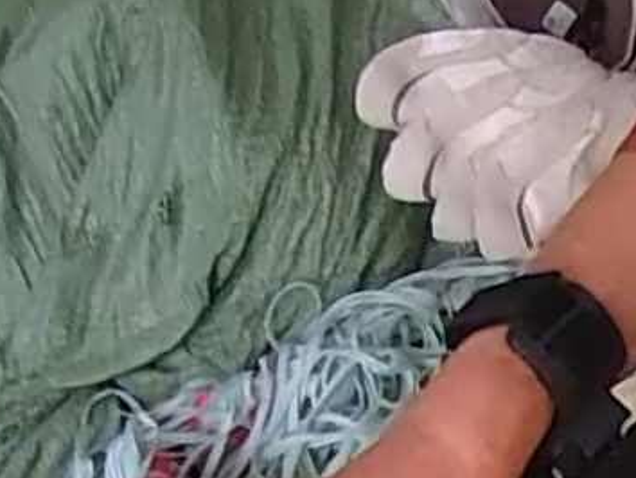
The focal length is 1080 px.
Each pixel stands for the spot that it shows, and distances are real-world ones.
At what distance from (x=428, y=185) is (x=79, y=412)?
0.359 meters

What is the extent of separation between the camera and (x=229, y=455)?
0.846m

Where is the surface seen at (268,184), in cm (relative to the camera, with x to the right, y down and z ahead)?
(-3.9, -4.4, 86.5)

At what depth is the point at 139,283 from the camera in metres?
0.931

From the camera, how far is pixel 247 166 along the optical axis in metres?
0.855

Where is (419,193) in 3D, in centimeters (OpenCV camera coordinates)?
(8.0, -3.6, 84.9)

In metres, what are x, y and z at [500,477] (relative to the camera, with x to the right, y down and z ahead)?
(0.051, 0.067, 0.301)

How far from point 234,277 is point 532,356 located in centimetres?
59.4

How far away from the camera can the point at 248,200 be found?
2.840ft

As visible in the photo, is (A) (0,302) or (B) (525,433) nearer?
(B) (525,433)

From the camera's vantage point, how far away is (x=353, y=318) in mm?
850

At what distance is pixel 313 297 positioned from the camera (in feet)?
2.965

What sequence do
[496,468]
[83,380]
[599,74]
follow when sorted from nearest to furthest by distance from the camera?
1. [496,468]
2. [599,74]
3. [83,380]

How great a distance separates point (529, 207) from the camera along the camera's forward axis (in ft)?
2.720

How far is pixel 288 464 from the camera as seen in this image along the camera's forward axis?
0.822 m

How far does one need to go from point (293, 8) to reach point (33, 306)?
0.363 m

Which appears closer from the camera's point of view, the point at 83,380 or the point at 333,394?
the point at 333,394

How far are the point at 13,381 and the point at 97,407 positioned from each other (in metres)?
0.091

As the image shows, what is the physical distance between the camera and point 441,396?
0.315m

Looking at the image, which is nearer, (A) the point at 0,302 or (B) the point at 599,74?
(B) the point at 599,74

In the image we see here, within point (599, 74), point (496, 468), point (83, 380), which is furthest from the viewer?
point (83, 380)

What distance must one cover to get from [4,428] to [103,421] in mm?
96
